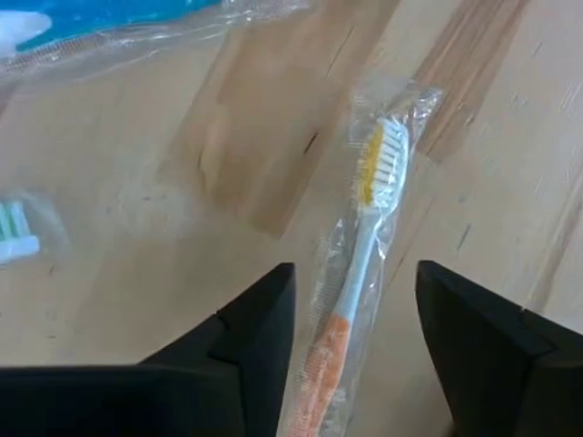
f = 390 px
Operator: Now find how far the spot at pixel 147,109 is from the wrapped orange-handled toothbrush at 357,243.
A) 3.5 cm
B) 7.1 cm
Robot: B
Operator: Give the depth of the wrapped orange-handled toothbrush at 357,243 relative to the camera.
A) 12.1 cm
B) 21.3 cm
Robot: A
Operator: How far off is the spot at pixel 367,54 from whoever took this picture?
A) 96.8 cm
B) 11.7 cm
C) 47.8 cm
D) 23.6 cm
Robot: B
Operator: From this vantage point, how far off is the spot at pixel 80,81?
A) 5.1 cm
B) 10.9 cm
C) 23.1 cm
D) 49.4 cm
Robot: B
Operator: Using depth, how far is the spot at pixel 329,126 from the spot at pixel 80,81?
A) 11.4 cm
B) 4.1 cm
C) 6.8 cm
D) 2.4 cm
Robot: C
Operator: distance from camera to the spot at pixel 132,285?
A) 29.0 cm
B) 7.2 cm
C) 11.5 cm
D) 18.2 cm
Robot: C
